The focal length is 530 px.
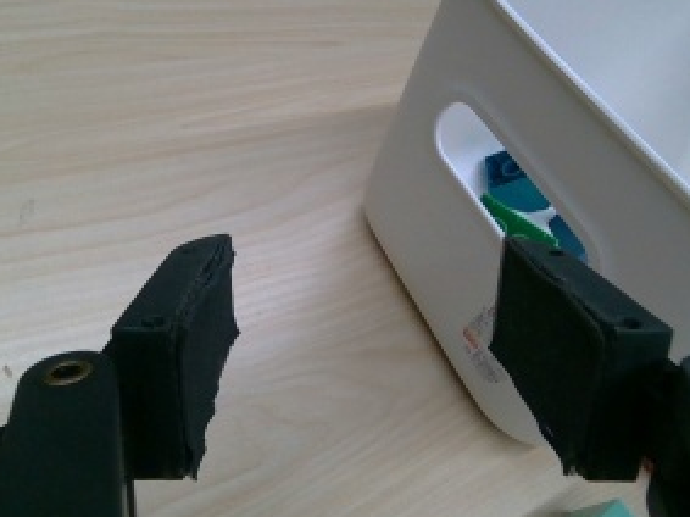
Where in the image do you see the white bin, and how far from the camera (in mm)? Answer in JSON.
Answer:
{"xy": [588, 118], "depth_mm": 155}

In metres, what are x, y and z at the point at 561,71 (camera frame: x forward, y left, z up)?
(0.156, -0.063, 0.055)

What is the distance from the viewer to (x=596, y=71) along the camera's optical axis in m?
0.330

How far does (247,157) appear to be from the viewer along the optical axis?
0.304 m

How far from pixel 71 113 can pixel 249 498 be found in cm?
22.5

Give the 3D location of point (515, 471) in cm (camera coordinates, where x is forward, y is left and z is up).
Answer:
(24.2, -7.7, -9.6)

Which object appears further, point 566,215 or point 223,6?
point 223,6

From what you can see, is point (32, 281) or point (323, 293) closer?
point (32, 281)

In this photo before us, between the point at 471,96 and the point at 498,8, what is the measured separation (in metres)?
0.032

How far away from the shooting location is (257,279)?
261 millimetres

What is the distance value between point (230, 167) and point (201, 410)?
231 mm

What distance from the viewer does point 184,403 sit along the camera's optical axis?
0.075m

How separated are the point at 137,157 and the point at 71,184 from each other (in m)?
0.037

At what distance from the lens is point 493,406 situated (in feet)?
0.774

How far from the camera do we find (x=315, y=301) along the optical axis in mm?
263

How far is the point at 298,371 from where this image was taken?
0.787 feet

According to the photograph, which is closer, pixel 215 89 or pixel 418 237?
pixel 418 237

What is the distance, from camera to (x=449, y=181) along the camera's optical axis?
0.217 m
